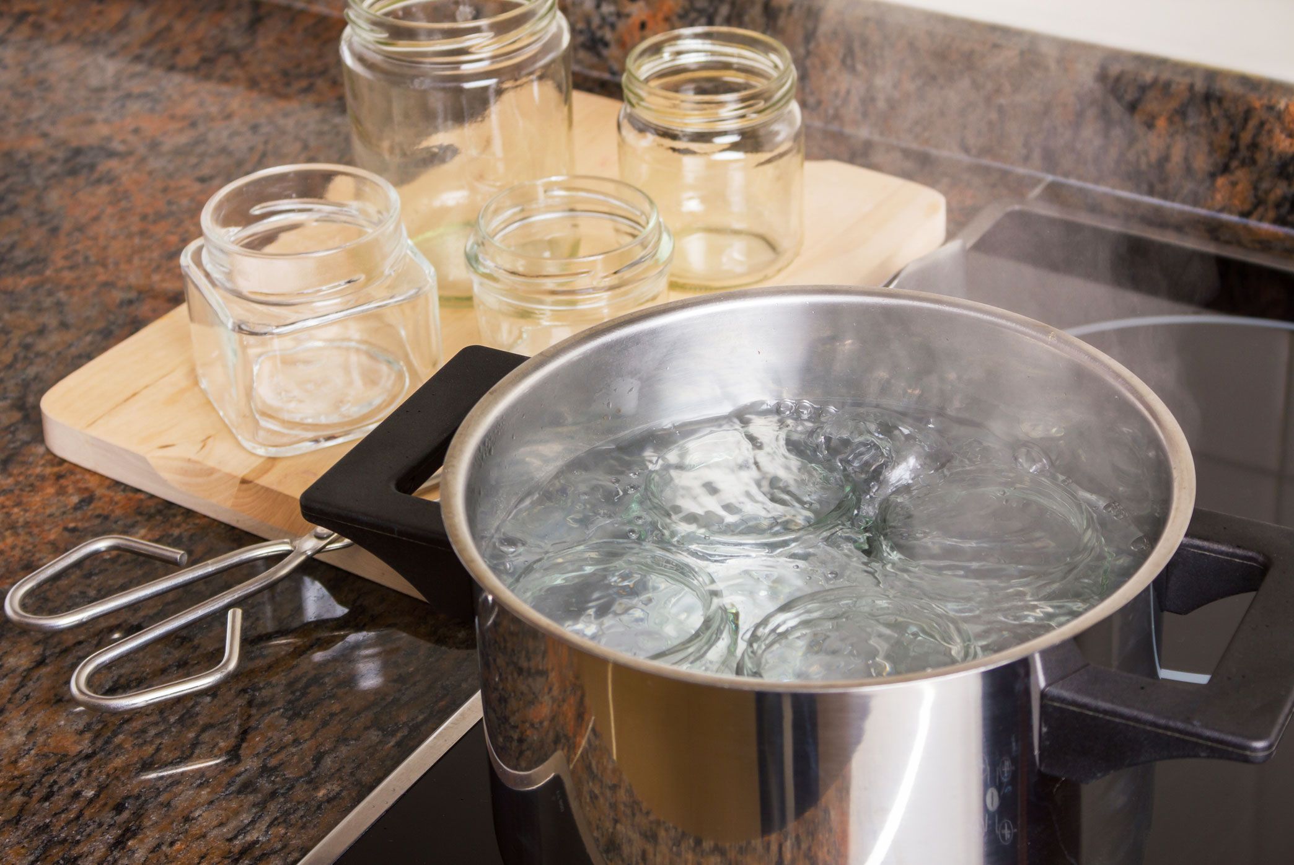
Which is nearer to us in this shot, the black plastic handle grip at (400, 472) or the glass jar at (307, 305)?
black plastic handle grip

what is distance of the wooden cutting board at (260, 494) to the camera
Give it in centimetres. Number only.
76.4

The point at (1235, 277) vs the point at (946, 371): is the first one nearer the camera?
No.

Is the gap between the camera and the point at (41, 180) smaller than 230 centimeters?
Yes.

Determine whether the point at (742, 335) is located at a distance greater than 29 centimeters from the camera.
Yes.

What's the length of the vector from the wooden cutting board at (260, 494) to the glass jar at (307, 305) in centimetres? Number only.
7.4

